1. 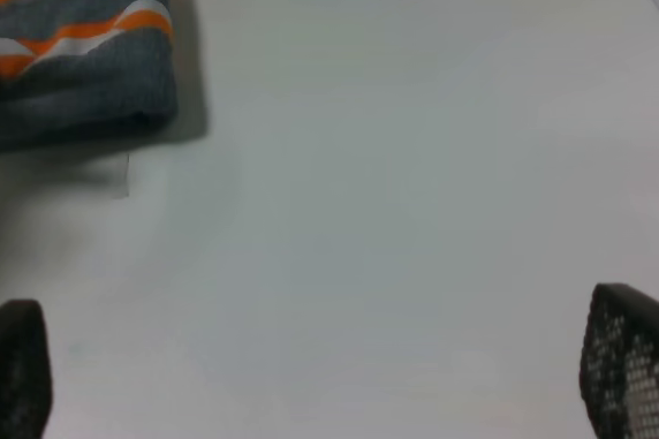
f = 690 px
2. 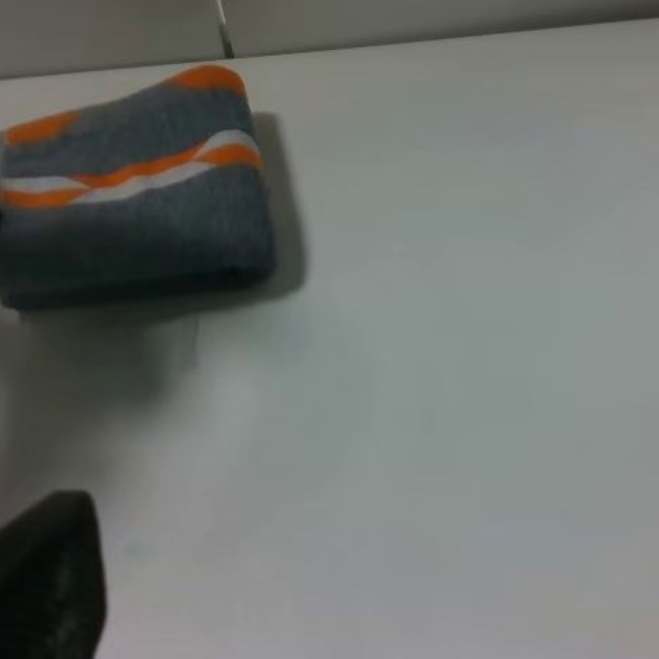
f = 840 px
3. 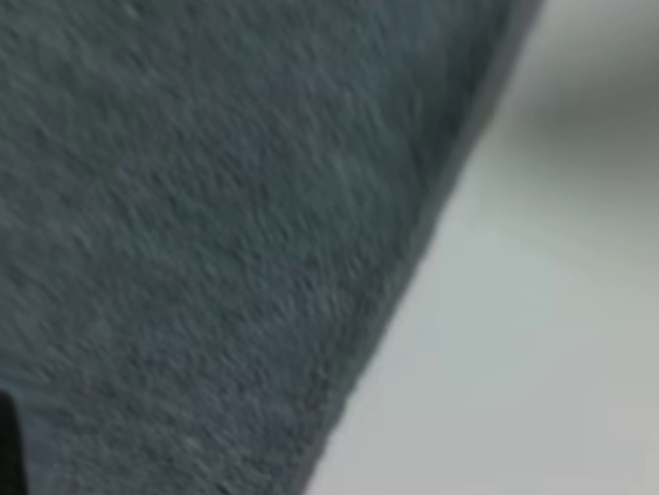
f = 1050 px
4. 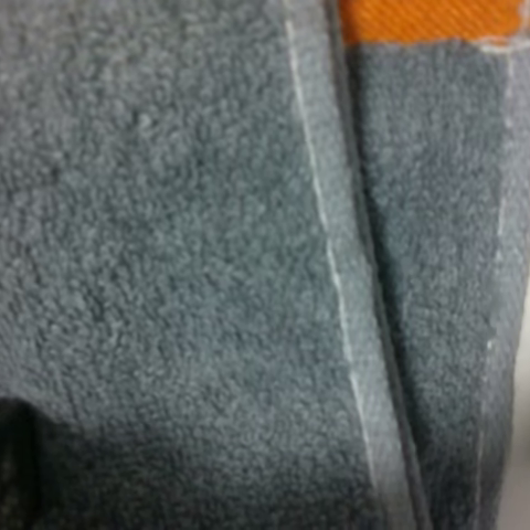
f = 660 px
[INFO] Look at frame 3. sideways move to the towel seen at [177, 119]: left by 4.2 cm
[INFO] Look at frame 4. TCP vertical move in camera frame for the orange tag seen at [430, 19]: up
